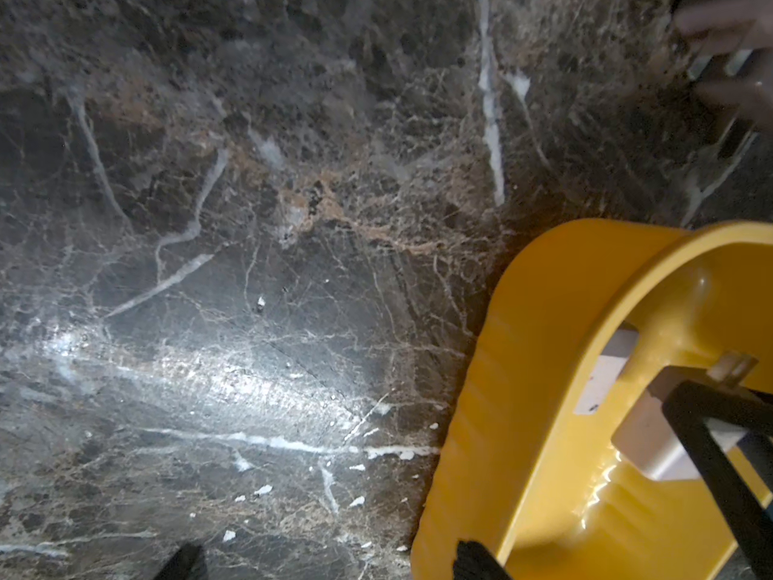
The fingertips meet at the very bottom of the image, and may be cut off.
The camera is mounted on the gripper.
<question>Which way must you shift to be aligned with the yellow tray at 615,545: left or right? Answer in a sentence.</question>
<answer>To line up with the yellow tray at 615,545, the gripper must shift right.</answer>
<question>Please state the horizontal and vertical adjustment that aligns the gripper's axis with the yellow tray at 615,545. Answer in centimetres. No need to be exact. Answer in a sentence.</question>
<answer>The in-plane displacement from the gripper axis to the yellow tray at 615,545 amounts to 19cm right and 15cm down.</answer>
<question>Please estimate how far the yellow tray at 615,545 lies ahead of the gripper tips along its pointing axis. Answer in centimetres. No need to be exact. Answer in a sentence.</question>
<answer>The gripper's remaining advance to be level with the yellow tray at 615,545 is 11cm.</answer>
